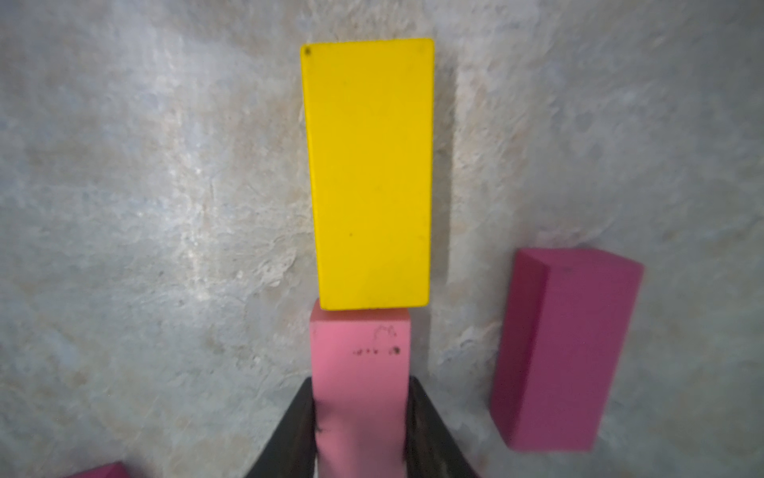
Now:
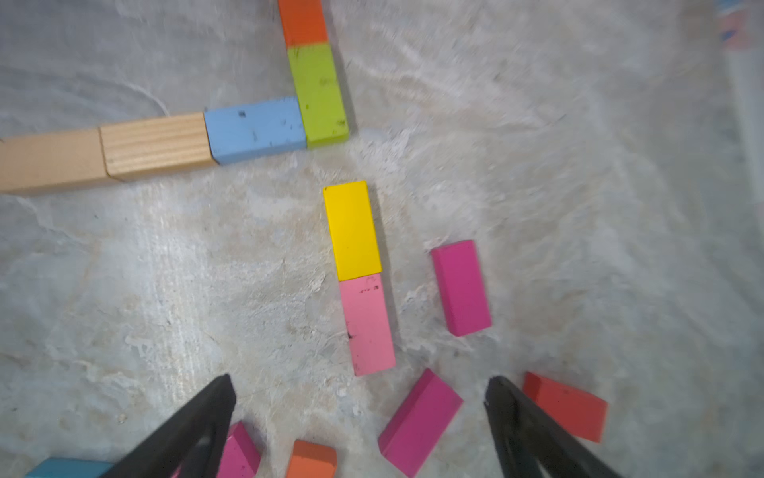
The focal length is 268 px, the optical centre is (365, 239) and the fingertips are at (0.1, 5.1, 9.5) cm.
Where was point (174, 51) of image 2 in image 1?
out of view
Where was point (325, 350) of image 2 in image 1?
[277, 393]
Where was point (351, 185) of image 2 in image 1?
[393, 47]
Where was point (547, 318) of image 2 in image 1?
[732, 431]
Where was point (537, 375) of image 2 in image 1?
out of view
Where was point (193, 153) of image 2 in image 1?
out of view
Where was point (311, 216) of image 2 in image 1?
[278, 108]
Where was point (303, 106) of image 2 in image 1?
out of view
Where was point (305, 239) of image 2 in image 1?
[257, 167]
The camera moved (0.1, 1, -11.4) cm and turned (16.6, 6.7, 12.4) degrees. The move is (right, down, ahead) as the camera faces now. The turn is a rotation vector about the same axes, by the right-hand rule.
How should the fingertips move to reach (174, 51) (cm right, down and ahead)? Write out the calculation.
Same point in image 1: out of view, so can't triangulate
Depth by eye: about 18.0 cm
Right of the camera: about -12.8 cm
Down from the camera: about -11.8 cm
From the fingertips = (right, down, depth) - fingertips = (-12.8, -11.8, 18.0) - (0.1, 5.1, 9.5) = (-12.9, -16.9, 8.5) cm
Between the fingers? no
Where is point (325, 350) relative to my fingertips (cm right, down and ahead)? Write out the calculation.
Same point in image 1: (277, 393)
Lens distortion: small
Without the rotation = (277, 393) rotated by (-16.6, -6.7, -12.4) degrees = (268, 560)
Shift in y = 560 - 350 = 210 px
Pixels from centre = 560 - 239 = 321 px
Depth = (focal length * move down - pixels from centre * move ahead) / shift = (268 * 1 - 321 * (-11.4)) / 210 = (268 - (-3659.4)) / 210 = 3927.4 / 210 = 18.7 cm
Right of the camera: about -2.8 cm
Down from the camera: about 7.3 cm
From the fingertips = (right, down, depth) - fingertips = (-2.8, 7.3, 18.7) - (0.1, 5.1, 9.5) = (-2.9, 2.2, 9.2) cm
Between the fingers? no
